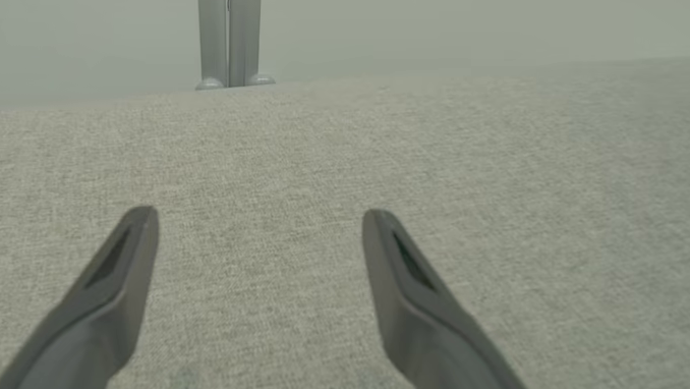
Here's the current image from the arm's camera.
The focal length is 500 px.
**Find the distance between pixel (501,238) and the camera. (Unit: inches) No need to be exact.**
I'd estimate 7 in.

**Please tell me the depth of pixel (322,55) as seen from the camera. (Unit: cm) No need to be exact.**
Estimated at 65 cm.

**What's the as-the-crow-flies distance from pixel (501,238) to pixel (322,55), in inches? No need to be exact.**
I'd say 20 in.

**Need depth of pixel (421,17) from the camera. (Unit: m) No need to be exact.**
Depth: 0.68 m.

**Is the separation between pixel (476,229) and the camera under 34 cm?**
Yes.

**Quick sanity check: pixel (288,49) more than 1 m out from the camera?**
No.

